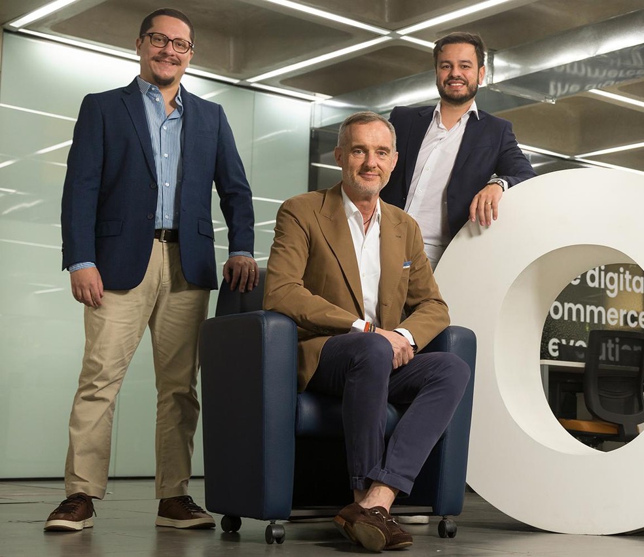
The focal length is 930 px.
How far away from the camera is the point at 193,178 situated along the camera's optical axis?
3113 millimetres

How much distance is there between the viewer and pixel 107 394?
2951mm

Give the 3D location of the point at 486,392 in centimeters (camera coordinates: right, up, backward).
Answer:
(58, -40, -326)

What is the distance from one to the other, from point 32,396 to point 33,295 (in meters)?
0.62

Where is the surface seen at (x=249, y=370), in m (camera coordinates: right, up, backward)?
(-0.20, -0.26, -2.60)

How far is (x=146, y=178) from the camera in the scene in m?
3.03

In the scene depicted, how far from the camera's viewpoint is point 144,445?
6.16m

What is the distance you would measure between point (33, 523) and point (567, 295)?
160 inches

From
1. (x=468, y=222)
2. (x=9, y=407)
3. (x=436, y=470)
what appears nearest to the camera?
(x=436, y=470)

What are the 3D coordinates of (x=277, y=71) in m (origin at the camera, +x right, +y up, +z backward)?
(-0.31, 1.46, -6.55)

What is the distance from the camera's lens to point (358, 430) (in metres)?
2.48

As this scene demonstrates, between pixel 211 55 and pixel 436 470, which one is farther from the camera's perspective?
pixel 211 55

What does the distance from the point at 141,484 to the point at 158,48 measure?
3.35m

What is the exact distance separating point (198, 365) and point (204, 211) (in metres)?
0.52

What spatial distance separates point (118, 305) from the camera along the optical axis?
2.96 metres

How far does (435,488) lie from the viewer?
108 inches

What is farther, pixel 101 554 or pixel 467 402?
pixel 467 402

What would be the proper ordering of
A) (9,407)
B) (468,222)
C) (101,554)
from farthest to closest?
(9,407) → (468,222) → (101,554)

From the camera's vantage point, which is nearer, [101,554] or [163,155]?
[101,554]

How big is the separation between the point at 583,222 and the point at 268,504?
4.80ft

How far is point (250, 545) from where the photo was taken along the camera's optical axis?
2.49m

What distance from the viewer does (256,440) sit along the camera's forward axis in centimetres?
256

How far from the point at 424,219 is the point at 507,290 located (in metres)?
0.44
